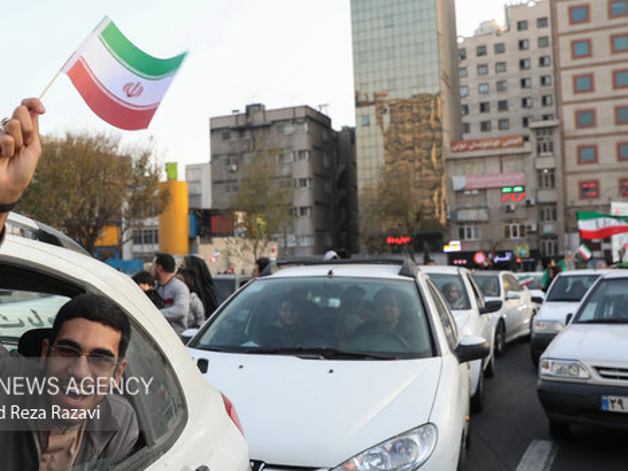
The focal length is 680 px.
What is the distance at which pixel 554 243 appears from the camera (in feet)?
222

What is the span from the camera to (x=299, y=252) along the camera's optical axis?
75.3m

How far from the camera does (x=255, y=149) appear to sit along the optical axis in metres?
53.4

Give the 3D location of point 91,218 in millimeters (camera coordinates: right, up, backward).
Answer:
(-11189, 879, -33618)

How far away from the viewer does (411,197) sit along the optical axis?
67.8 metres

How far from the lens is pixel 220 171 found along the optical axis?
7788 cm

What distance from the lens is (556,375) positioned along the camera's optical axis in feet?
18.9

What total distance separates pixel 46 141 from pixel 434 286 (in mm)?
31843

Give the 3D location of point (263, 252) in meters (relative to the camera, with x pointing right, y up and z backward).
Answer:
(-3.80, -1.31, -50.94)

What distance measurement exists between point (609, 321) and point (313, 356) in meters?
3.62

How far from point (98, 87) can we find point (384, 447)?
242cm

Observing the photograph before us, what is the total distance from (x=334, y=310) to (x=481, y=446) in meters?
2.48

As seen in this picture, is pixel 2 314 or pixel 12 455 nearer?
pixel 12 455

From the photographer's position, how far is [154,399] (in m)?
1.97

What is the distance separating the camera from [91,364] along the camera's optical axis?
5.46 feet

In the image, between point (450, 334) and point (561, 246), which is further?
point (561, 246)

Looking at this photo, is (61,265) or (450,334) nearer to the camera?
(61,265)

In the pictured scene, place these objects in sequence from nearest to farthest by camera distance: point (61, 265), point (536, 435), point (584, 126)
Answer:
point (61, 265) → point (536, 435) → point (584, 126)

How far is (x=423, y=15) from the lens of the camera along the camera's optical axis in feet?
263

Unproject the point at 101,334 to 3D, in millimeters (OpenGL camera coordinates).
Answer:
(-541, -253, -1700)

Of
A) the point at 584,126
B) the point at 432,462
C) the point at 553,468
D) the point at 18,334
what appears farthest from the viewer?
the point at 584,126

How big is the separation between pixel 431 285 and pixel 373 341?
3.79ft

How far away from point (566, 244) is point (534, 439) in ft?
194
